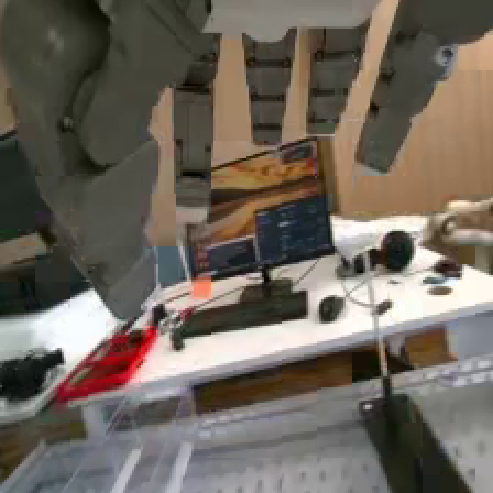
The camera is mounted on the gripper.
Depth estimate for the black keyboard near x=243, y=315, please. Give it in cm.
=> 96.6 cm
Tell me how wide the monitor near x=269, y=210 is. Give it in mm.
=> 440 mm
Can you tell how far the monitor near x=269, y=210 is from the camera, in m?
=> 1.101 m
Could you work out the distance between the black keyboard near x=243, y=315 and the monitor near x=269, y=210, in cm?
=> 31.3 cm
